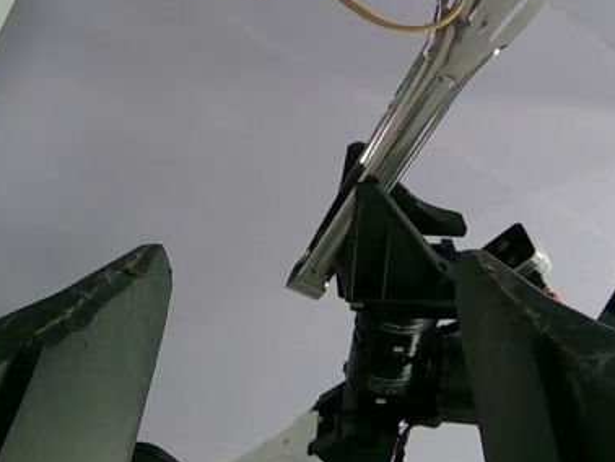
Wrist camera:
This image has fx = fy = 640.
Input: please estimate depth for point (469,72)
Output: 36.5 cm.
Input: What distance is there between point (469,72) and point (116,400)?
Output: 30.5 cm.
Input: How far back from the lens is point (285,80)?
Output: 86.2 cm.
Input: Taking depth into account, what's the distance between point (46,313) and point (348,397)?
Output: 44.3 cm.
